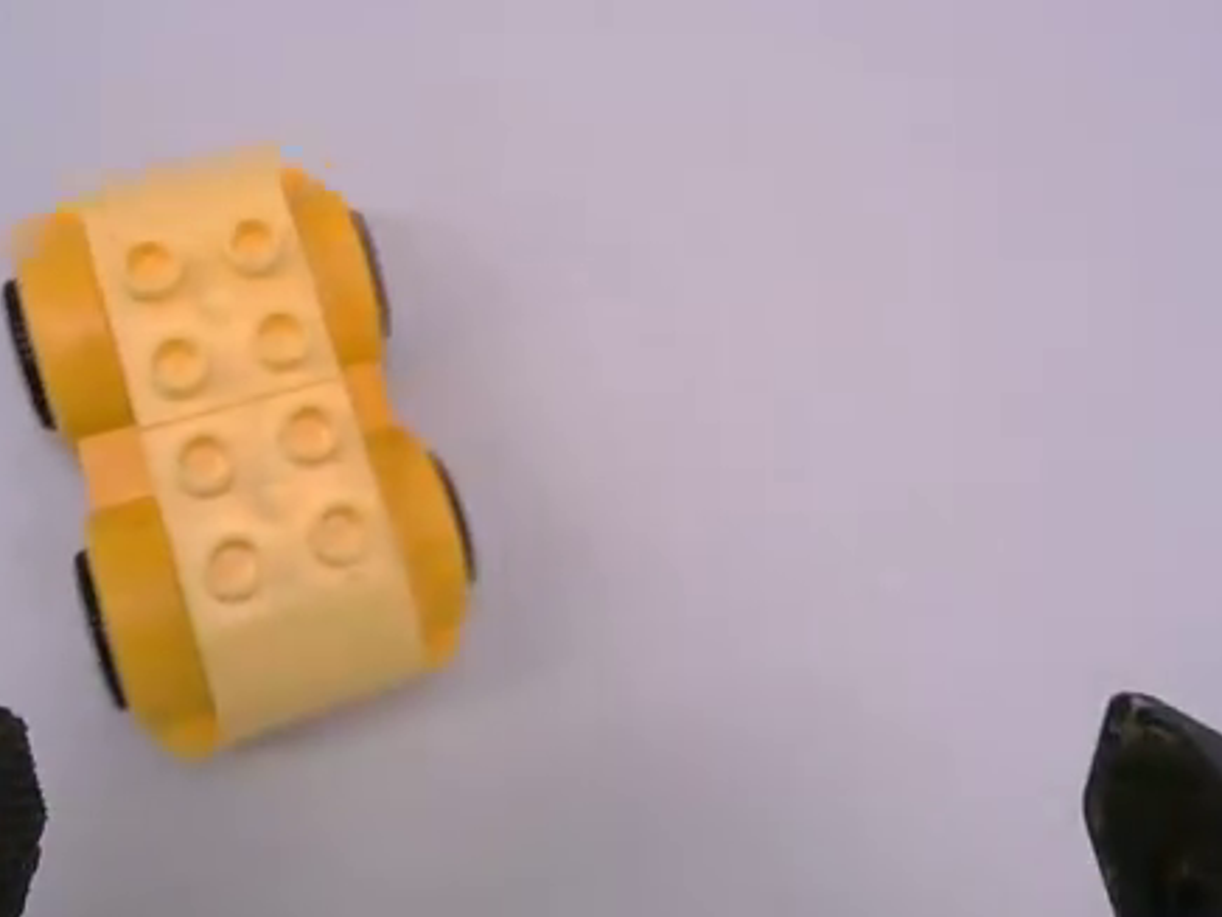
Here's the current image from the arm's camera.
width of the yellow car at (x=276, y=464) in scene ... 5.0 centimetres.
